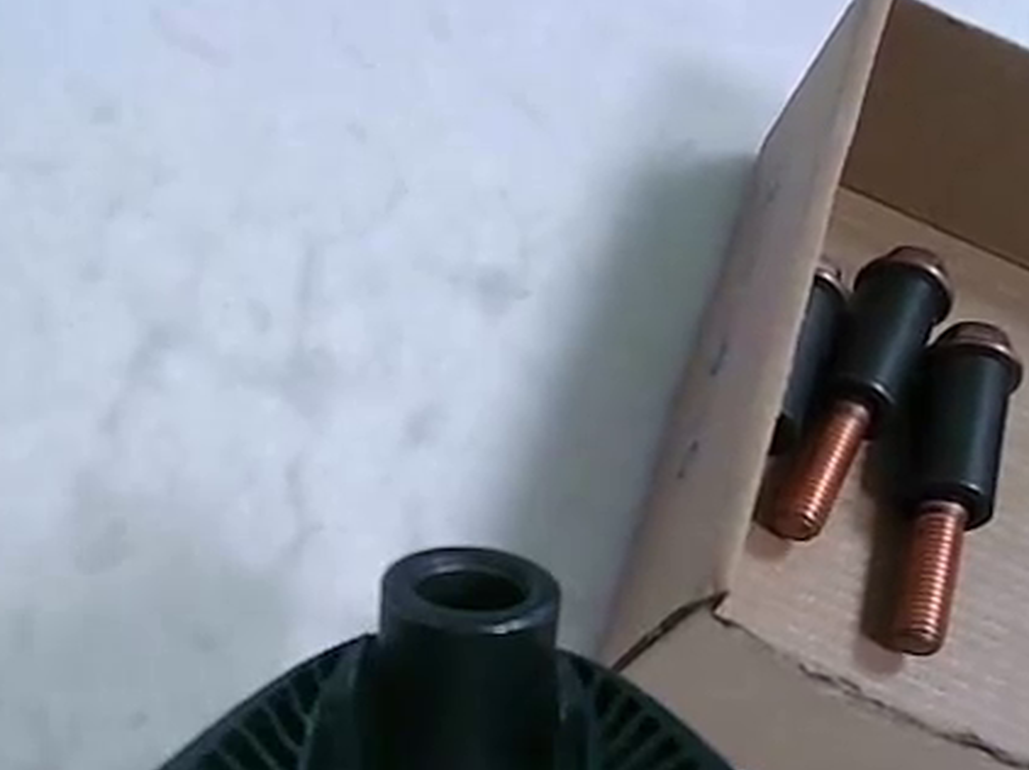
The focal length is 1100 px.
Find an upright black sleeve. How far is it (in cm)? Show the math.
Position in the image: (466, 717)
Opposite edges: (366, 728), (557, 728)
Apparent size = 557 - 366 = 191 px
True size: about 2.2 cm
Depth = focal length * true size / apparent size = 1100 * 2.2 / 191 = 12.7 cm
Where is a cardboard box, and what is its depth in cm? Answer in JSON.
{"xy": [766, 327], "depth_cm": 18.0}
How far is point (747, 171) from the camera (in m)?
0.26
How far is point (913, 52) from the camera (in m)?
0.23
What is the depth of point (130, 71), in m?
0.23
